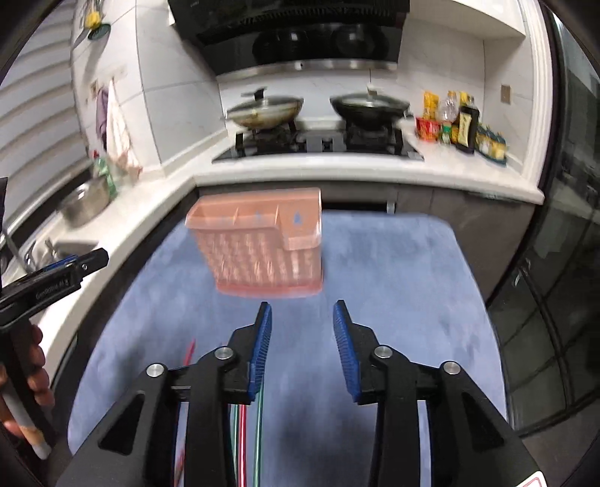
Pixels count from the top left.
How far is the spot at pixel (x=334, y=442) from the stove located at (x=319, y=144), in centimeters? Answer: 86.6 centimeters
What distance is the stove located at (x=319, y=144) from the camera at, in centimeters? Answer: 80.1 centimeters
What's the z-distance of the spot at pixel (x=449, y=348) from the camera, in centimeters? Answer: 26.4 centimeters
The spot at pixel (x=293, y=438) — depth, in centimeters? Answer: 20.8 centimeters
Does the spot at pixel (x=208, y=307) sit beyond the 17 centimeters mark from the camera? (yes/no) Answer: yes
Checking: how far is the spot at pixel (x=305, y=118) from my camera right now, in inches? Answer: 41.9 inches
